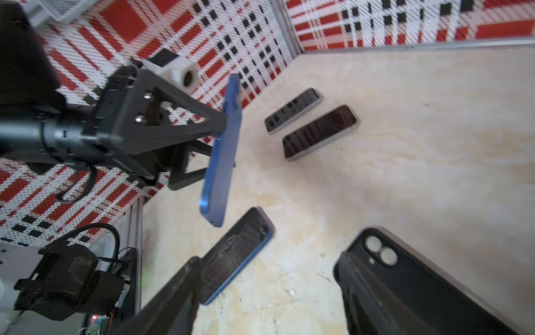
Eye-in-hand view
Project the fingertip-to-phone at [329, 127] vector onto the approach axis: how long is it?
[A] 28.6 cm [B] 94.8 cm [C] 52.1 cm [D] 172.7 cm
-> A
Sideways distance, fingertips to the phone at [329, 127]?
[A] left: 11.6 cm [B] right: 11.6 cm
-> B
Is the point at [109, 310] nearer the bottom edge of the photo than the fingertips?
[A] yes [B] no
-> A
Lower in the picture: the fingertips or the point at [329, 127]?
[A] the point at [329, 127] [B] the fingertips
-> B
